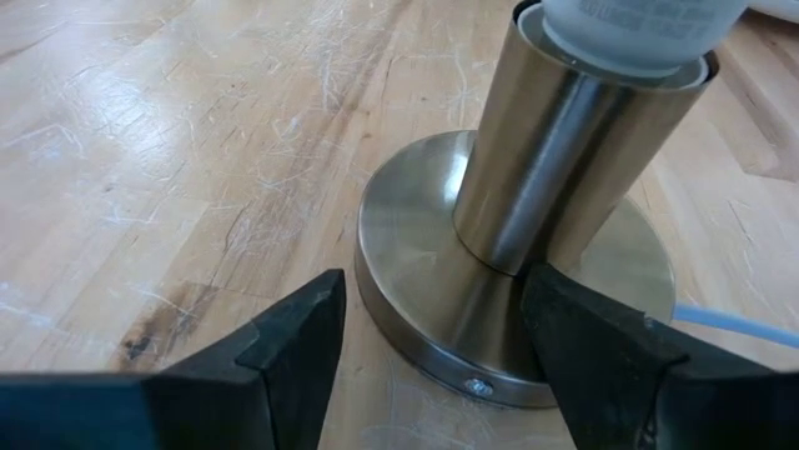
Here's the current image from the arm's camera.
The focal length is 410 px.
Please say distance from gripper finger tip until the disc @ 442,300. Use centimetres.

0.3 centimetres

